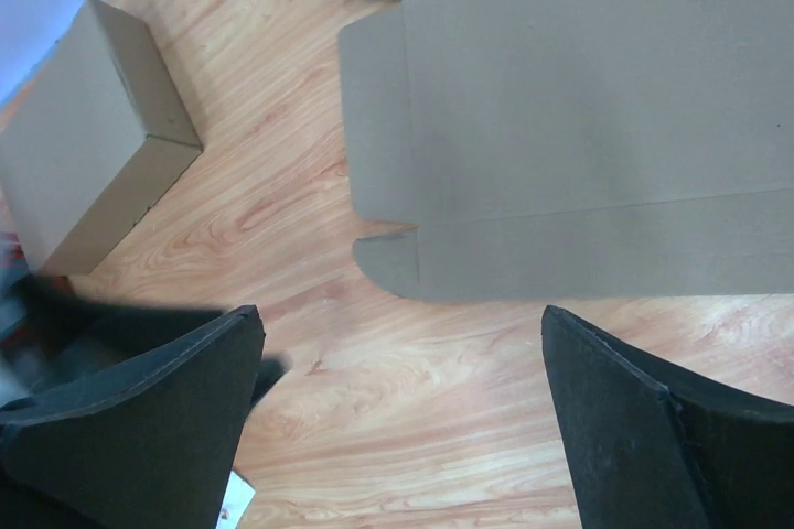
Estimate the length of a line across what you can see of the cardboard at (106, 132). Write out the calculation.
Actual span ≈ 28.7 cm
Endpoints: (26, 257), (158, 52)
Apparent span = √((158 - 26)² + (257 - 52)²) = 244 px
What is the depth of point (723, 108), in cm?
28.1
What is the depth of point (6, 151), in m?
0.569
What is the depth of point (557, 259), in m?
0.327
